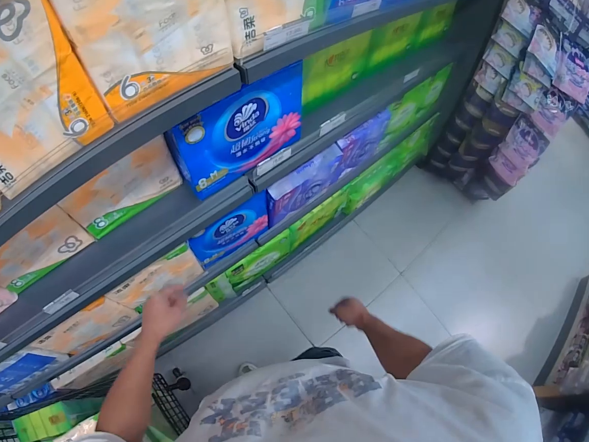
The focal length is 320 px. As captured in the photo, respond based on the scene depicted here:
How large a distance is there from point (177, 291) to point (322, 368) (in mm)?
321

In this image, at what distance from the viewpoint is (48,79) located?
24.7 centimetres

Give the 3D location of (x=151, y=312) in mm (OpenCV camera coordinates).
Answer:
(-250, 168, 506)

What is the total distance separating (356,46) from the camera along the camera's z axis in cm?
73.3

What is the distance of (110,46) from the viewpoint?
0.914 ft

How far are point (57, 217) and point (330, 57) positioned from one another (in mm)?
751

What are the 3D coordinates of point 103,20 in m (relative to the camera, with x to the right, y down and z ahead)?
(-0.200, -0.226, 0.247)

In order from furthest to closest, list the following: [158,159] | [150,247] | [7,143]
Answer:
1. [150,247]
2. [158,159]
3. [7,143]

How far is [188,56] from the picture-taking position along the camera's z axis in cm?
37.3

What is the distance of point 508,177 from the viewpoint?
4.557 feet

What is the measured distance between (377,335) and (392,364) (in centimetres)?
7.4

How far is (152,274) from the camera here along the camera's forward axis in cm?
79.2

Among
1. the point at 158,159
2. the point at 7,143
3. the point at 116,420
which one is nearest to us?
the point at 7,143

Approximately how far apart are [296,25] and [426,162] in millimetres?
1589

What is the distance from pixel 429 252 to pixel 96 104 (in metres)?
1.69

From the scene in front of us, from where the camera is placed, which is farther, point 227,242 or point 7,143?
point 227,242

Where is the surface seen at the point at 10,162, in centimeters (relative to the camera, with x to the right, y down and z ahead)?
(-35.8, -7.4, 27.4)

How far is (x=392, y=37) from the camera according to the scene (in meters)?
0.84

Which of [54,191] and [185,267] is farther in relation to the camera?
[185,267]

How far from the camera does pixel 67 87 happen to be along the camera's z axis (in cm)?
27.5

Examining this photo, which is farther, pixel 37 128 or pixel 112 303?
pixel 112 303

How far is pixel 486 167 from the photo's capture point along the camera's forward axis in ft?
4.90

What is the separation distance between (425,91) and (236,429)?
51.48 inches
